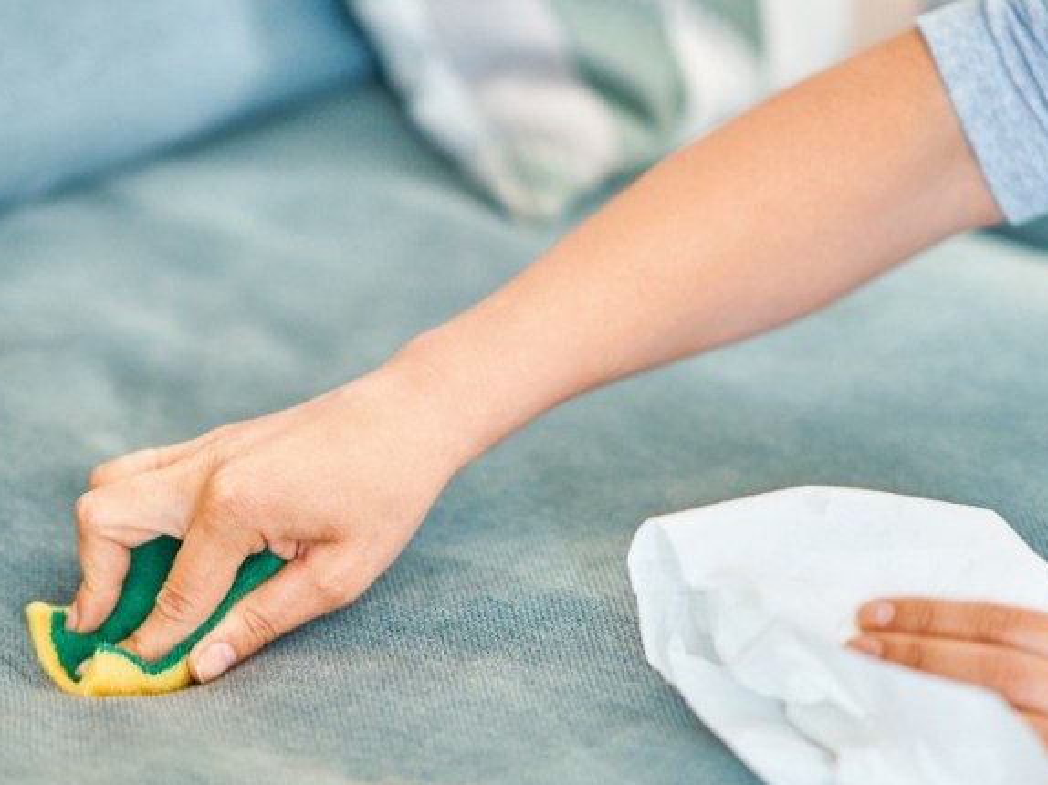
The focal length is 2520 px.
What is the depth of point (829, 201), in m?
0.930
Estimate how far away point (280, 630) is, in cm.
87.4
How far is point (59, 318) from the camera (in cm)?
110.9
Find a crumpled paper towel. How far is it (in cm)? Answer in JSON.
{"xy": [848, 703], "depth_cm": 79.1}
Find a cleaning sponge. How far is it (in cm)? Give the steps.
Pixel: (123, 623)
Edge pixels: (44, 672), (276, 555)
Size in the image = √((276 − 44)² + (672 − 555)²) = 260 px
Actual size ≈ 9.1 cm
Depth = focal length × actual size ÷ size in the image = 2520 × 9.1 ÷ 260 = 88.2 cm
